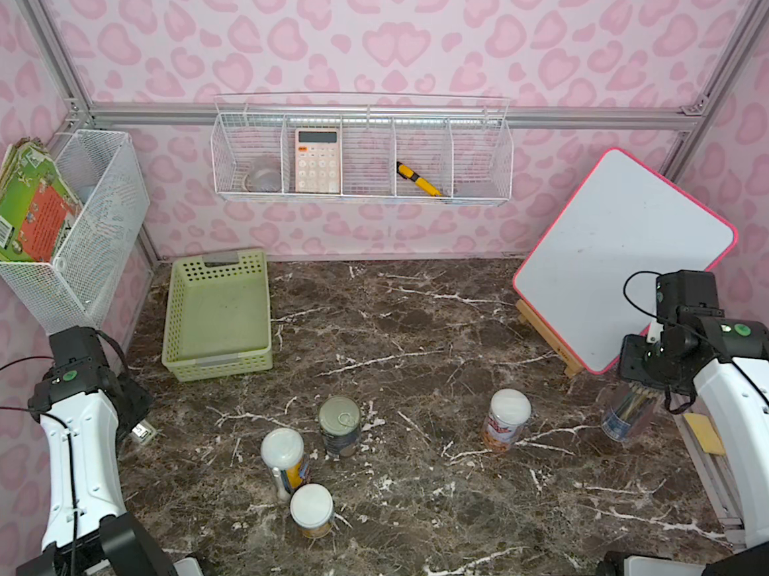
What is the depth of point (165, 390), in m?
1.004
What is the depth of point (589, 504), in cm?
85.3
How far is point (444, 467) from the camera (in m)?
0.897
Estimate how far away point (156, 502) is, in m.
0.864
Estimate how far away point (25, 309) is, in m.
0.766
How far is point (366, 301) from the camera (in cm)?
115.1
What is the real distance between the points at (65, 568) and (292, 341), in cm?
67.8
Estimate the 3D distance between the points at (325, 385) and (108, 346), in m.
0.432
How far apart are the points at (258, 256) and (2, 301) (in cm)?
50.5
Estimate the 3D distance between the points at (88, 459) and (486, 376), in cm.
75.0
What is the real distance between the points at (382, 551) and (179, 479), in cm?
38.1
